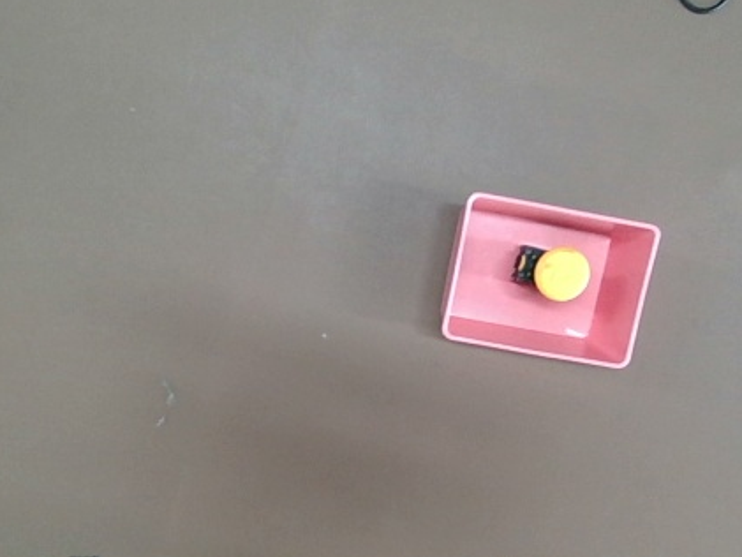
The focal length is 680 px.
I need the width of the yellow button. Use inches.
1.6 inches, roughly.

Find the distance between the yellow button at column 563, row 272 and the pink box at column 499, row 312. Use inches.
It's about 3.7 inches.

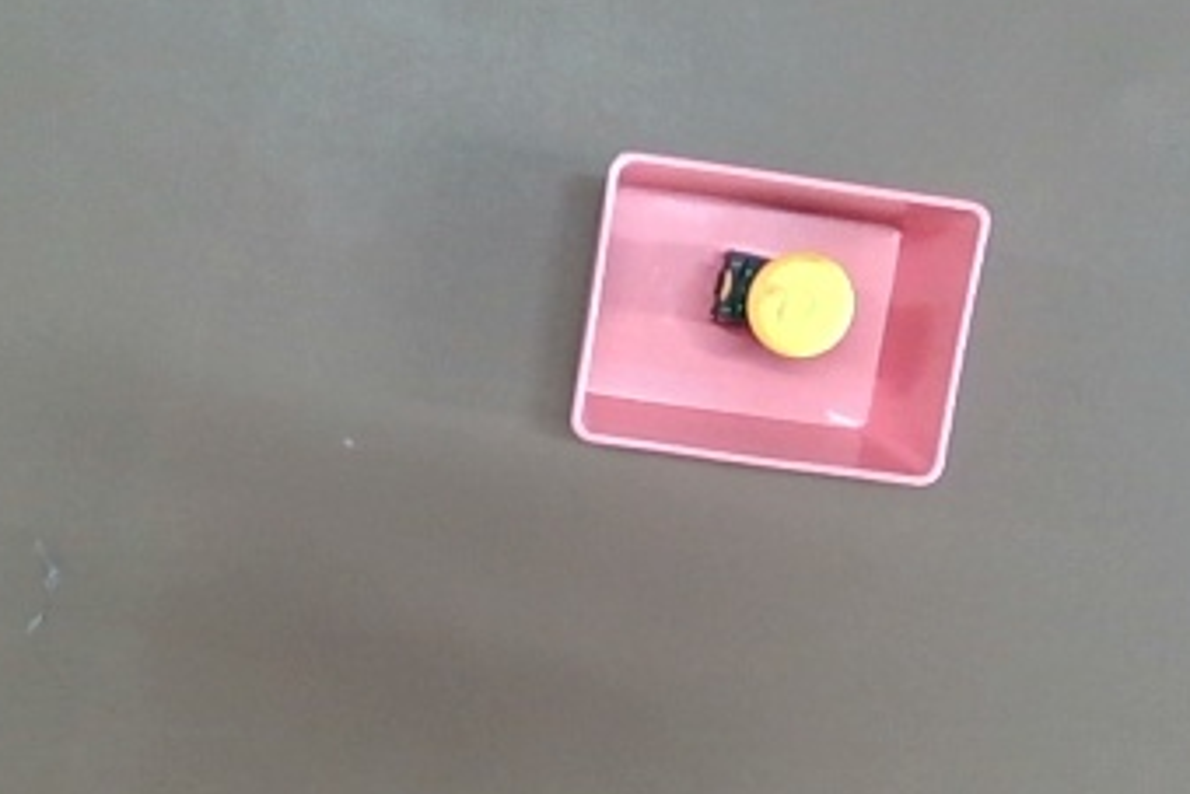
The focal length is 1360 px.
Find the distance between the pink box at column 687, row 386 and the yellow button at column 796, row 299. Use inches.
It's about 3.7 inches.

